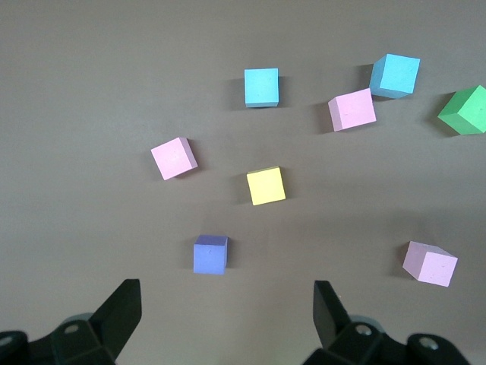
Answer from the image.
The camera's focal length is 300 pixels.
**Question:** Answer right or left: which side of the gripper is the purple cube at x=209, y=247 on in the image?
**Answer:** left

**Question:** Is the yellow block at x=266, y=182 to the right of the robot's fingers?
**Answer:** yes

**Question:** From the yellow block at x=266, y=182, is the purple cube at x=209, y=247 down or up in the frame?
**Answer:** down

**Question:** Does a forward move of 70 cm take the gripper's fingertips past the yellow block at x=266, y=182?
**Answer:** yes

